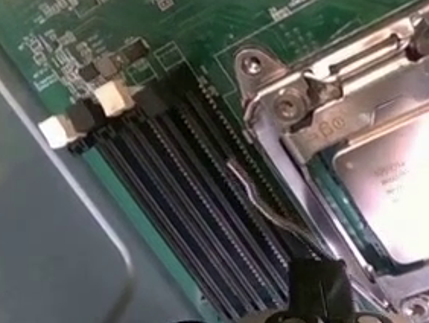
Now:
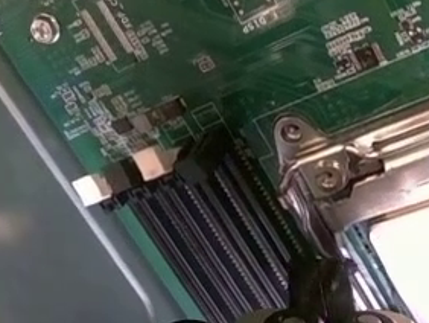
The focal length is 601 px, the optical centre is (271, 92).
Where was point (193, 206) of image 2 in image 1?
[162, 148]
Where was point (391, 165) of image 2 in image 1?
[349, 88]
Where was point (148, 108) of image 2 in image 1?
[112, 53]
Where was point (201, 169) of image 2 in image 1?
[163, 102]
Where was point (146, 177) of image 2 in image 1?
[109, 113]
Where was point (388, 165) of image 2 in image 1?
[346, 88]
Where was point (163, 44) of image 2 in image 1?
out of view
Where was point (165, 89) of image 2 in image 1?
[126, 31]
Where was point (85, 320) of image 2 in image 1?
[59, 264]
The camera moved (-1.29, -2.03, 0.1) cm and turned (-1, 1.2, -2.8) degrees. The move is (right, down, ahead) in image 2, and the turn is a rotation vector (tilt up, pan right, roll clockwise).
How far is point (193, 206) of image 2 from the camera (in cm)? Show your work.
Match in image 1: (162, 148)
Lens distortion: small
Without the rotation = (162, 148) rotated by (1, -1.2, 2.8) degrees = (147, 132)
Parallax in y = 132 − 206 = -74 px
Pixels from centre = 132 − 92 = 40 px
Depth = (focal length × move down − pixels from centre × move ahead) / parallax = (601 × (-2.03) − 40 × 0.1) / (-74) = (-1220.03 − 4) / (-74) = -1224.03 / (-74) = 16.5 cm
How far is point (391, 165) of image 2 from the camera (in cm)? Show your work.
Match in image 1: (349, 88)
Lens distortion: small
Without the rotation = (349, 88) rotated by (1, -1.2, 2.8) degrees = (337, 81)
Parallax in y = 81 − 165 = -84 px
Pixels from centre = 81 − 92 = -11 px
Depth = (focal length × move down − pixels from centre × move ahead) / parallax = (601 × (-2.03) − (-11) × 0.1) / (-84) = (-1220.03 − (-1.1)) / (-84) = -1218.93 / (-84) = 14.5 cm
